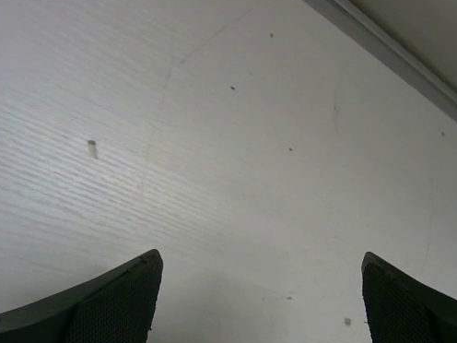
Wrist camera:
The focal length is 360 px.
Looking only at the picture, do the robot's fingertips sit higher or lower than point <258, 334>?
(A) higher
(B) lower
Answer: A
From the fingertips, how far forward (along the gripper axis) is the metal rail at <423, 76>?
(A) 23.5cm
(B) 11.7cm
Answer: A
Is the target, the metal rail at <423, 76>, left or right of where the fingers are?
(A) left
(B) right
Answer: B
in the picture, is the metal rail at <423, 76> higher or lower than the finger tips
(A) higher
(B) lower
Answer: A
